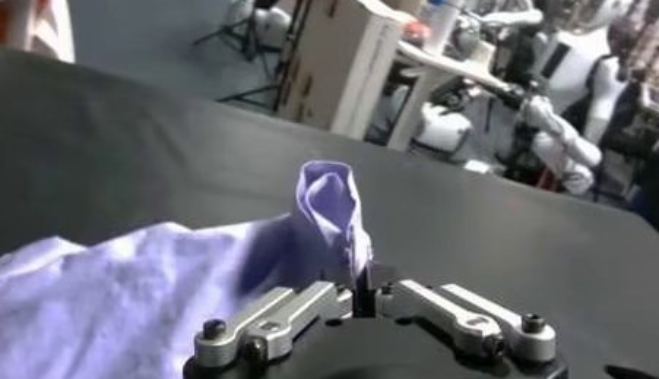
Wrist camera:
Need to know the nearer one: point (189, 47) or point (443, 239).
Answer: point (443, 239)
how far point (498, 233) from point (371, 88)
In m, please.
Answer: around 0.86 m
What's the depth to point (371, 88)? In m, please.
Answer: around 1.40 m
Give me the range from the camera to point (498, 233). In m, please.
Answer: around 0.61 m
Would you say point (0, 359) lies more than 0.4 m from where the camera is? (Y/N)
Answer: N
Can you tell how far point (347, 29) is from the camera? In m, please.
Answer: around 1.44 m
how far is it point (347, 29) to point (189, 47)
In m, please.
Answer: around 1.95 m
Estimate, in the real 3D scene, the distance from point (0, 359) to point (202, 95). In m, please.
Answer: around 2.46 m
